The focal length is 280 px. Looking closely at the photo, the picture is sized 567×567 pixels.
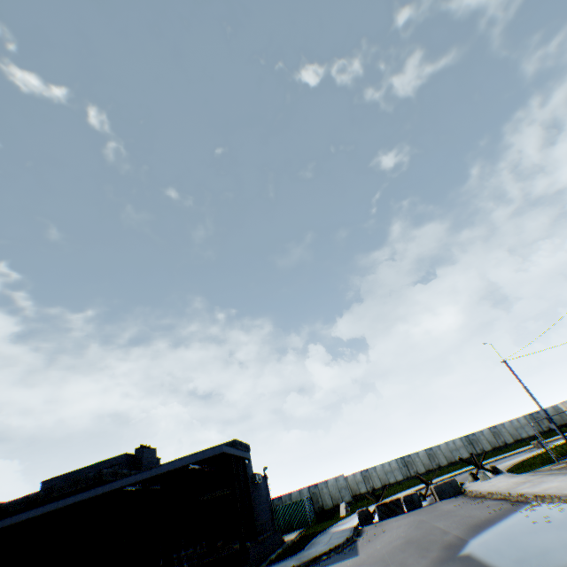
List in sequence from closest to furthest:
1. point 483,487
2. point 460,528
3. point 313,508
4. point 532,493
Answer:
point 460,528, point 532,493, point 483,487, point 313,508

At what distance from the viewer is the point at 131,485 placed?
18078mm

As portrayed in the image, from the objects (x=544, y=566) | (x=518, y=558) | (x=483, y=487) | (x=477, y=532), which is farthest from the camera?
(x=483, y=487)

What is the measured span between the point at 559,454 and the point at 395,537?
46.7ft

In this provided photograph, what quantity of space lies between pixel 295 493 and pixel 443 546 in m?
32.6

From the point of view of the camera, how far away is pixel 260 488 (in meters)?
24.2

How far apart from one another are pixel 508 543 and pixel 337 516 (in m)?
26.9

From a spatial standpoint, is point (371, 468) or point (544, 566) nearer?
point (544, 566)

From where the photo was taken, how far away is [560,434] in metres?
24.8

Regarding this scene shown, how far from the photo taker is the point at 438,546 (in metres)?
9.56

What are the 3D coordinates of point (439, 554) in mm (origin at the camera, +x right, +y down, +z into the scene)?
(4822, 8346, 8742)

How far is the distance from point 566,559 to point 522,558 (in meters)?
1.03

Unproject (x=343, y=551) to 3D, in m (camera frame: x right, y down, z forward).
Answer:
(2.84, 12.72, 13.46)

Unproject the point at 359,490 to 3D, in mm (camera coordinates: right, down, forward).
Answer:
(11998, 32768, 44906)

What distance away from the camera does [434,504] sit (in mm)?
17859

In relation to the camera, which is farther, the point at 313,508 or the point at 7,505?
the point at 313,508

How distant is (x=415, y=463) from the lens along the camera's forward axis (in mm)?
45500

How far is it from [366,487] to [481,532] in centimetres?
4343

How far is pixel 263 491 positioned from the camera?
973 inches

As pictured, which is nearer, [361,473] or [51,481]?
[51,481]

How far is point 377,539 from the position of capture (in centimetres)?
1347

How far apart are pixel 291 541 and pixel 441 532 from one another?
1719 centimetres

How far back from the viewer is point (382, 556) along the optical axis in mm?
10516
